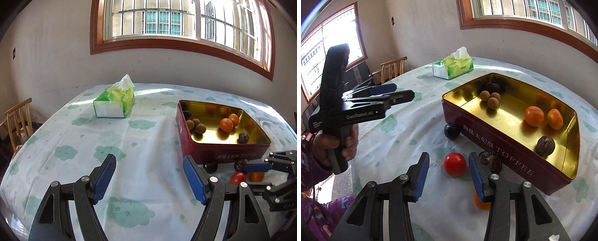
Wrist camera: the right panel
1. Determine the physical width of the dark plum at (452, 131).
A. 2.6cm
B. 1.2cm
A.
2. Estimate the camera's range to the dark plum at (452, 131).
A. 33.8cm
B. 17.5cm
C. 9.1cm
B.
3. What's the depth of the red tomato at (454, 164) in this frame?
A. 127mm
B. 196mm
A.
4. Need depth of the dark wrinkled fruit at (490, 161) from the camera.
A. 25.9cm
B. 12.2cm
B.
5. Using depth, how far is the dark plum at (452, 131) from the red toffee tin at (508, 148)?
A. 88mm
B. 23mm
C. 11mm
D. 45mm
A.
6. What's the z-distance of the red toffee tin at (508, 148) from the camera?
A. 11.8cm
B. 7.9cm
A.
